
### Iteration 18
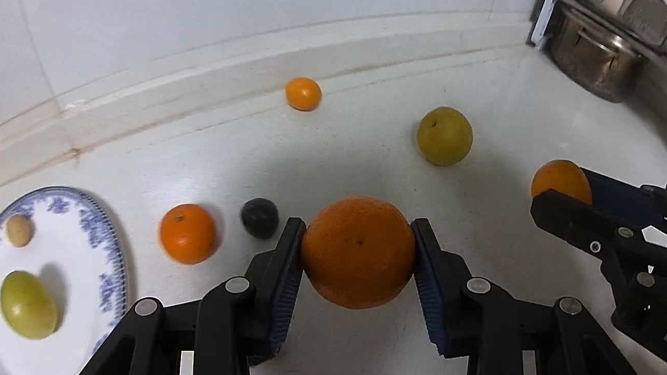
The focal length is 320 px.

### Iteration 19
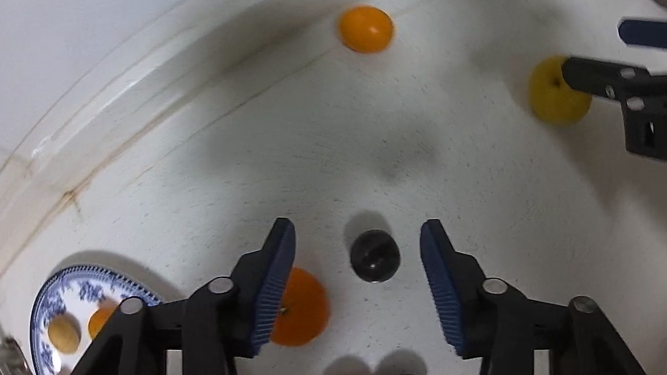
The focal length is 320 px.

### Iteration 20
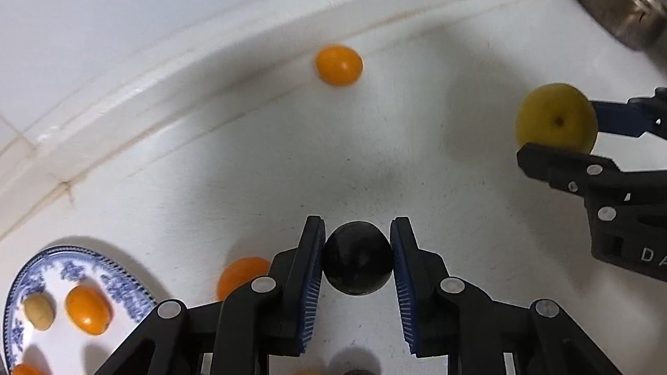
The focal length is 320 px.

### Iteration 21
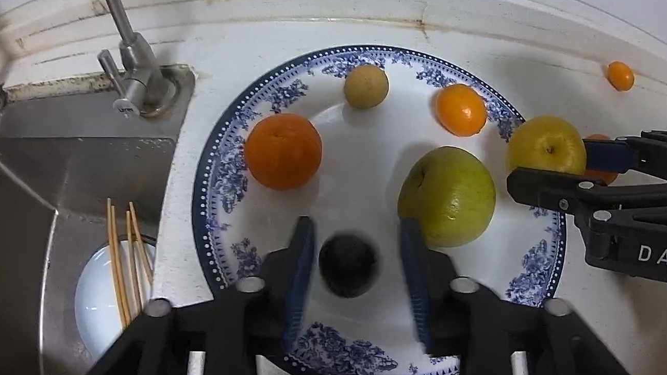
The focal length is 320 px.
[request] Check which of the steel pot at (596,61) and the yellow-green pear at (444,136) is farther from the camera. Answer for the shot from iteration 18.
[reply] the steel pot
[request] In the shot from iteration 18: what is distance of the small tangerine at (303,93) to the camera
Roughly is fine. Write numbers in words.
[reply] twenty-nine centimetres
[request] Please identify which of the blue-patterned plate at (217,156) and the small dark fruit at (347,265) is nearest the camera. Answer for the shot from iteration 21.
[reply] the small dark fruit
